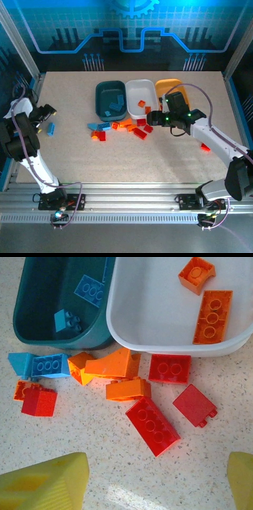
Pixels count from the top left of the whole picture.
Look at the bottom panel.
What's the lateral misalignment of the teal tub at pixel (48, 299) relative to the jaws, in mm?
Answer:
left: 175 millimeters
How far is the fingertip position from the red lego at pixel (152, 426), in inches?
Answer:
5.6 inches
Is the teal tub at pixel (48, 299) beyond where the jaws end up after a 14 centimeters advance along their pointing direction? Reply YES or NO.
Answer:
YES
